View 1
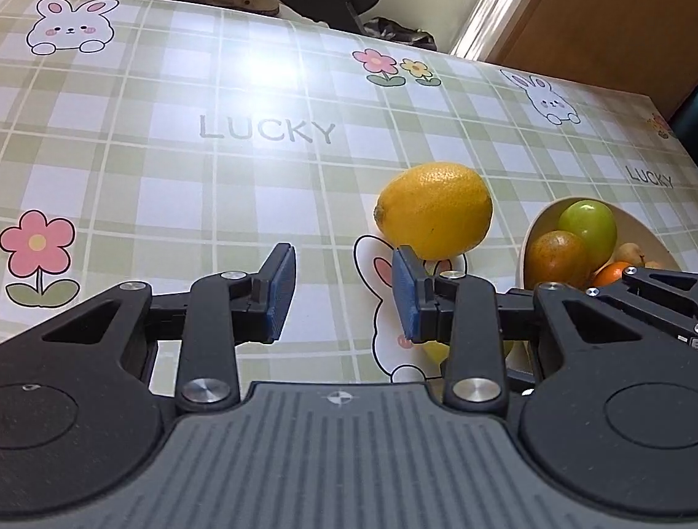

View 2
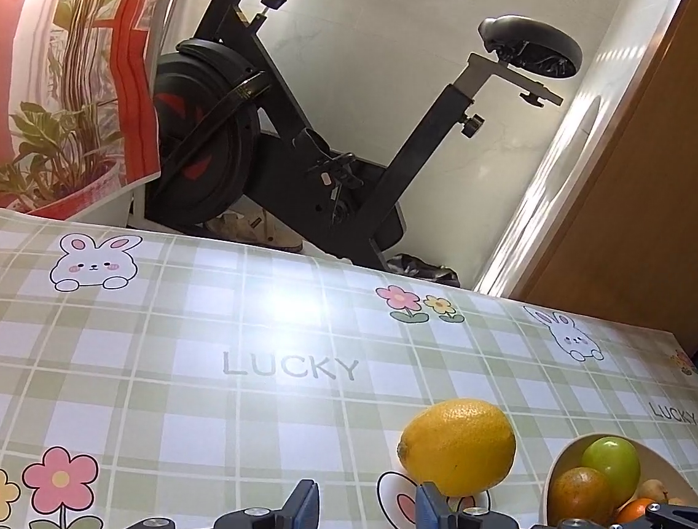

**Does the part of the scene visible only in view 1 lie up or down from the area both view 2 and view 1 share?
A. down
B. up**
A. down

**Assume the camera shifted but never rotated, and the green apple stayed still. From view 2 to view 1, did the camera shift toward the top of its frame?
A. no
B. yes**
A. no

